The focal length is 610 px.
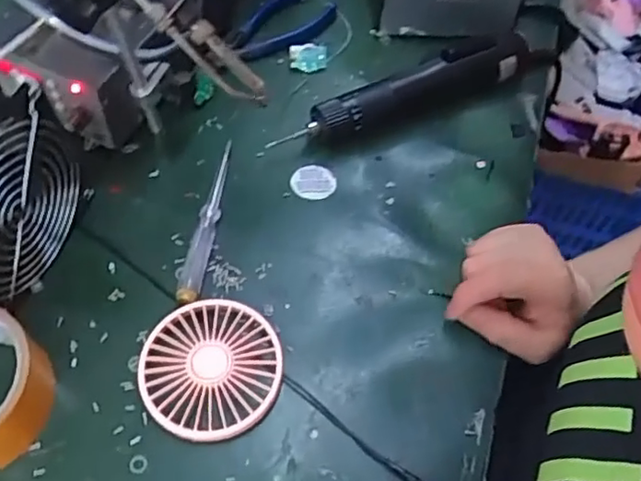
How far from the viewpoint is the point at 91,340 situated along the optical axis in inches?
15.75

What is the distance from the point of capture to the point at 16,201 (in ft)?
1.220

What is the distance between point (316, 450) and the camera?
0.371 metres

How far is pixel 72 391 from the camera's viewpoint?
0.381 m

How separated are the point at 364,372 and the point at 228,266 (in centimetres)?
12.1

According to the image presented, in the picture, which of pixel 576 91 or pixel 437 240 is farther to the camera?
pixel 576 91

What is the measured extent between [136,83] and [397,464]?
0.314 m

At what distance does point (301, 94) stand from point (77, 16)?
21.9cm

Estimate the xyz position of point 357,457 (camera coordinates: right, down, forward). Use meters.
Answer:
(0.022, 0.130, 0.369)

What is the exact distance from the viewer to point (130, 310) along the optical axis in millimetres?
414

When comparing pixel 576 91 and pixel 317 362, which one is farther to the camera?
pixel 576 91

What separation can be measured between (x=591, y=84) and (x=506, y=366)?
69.8 cm

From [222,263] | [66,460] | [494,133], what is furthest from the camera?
[494,133]

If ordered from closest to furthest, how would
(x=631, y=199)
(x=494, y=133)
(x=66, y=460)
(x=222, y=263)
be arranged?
(x=66, y=460) → (x=222, y=263) → (x=494, y=133) → (x=631, y=199)

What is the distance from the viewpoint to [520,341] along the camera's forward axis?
39.4 centimetres

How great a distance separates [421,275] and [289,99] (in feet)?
0.641

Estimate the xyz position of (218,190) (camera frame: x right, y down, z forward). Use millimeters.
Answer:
(-76, -37, 457)

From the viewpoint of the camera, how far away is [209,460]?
0.364m

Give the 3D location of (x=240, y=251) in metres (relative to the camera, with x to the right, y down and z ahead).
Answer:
(-0.057, 0.008, 0.439)

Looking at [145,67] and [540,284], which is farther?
[145,67]

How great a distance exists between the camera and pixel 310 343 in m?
0.405

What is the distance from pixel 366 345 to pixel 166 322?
131mm

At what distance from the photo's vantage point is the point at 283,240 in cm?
44.6
